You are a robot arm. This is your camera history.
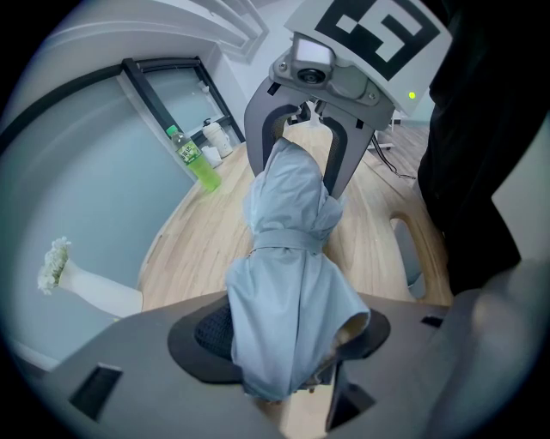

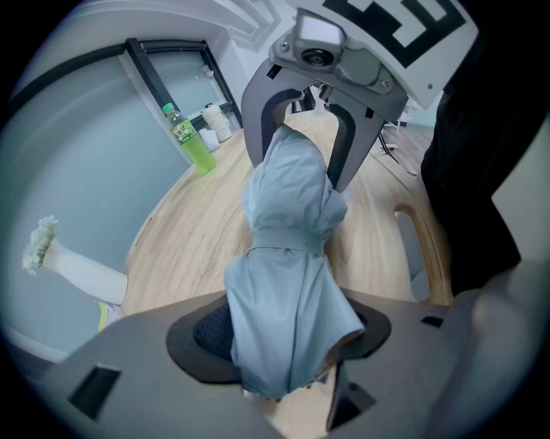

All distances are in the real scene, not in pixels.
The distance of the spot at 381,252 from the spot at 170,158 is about 46.8 inches.
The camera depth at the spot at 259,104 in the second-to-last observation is 3.4 inches.
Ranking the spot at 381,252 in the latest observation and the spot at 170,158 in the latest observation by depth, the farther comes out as the spot at 170,158 in the latest observation.
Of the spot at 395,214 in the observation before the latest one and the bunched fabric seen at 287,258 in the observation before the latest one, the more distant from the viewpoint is the spot at 395,214 in the observation before the latest one.
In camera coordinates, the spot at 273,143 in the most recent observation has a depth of 4.3 inches.
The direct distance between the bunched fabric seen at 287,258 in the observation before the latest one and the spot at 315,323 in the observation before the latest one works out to 1.9 inches.
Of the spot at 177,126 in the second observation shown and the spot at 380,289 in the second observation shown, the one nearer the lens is the spot at 380,289 in the second observation shown.
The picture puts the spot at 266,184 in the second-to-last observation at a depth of 5.0 inches.
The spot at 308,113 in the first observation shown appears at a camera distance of 55.5 inches.
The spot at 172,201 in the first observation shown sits 30.9 inches from the camera.
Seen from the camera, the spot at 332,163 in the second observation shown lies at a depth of 4.6 inches.
